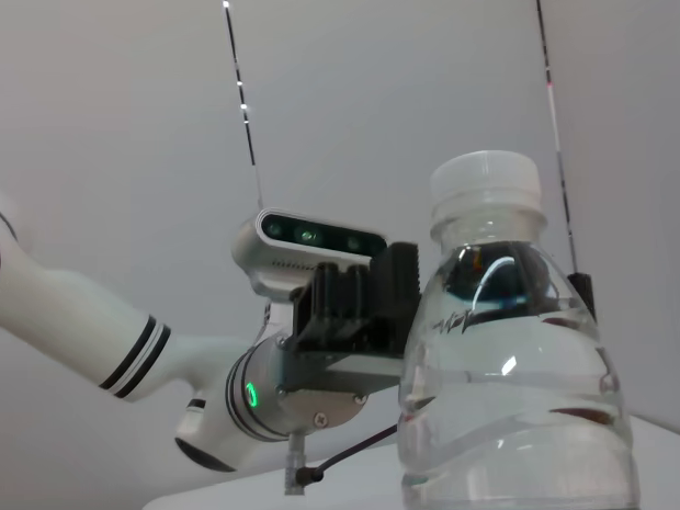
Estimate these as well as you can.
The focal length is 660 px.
Q: distance camera the point at 664,41
Report lengths in cm. Leave out the unit.
A: 64.5
Q: Quick one: depth of the point at 488,131, in cm? Leave out the unit.
A: 85.3
Q: What's the 3D distance the point at 488,131 to the point at 286,158, in cm? Leave out the unit.
A: 26.2
